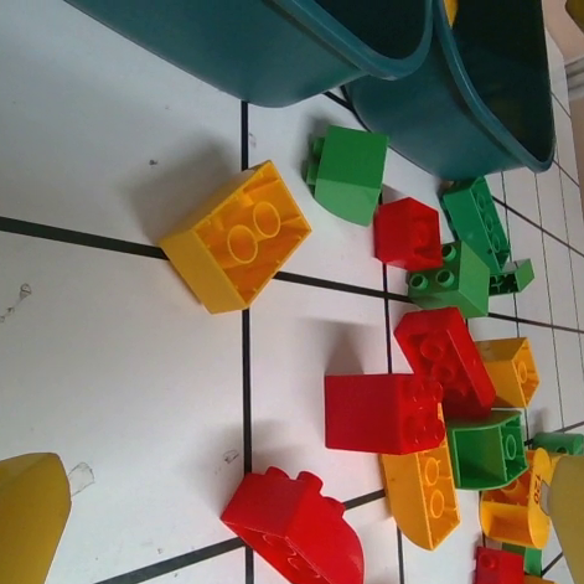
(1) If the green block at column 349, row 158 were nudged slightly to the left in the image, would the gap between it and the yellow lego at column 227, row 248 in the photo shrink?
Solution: yes
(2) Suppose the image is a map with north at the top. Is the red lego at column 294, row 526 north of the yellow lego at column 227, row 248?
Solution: no
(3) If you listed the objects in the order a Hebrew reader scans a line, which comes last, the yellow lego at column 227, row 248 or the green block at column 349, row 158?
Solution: the yellow lego
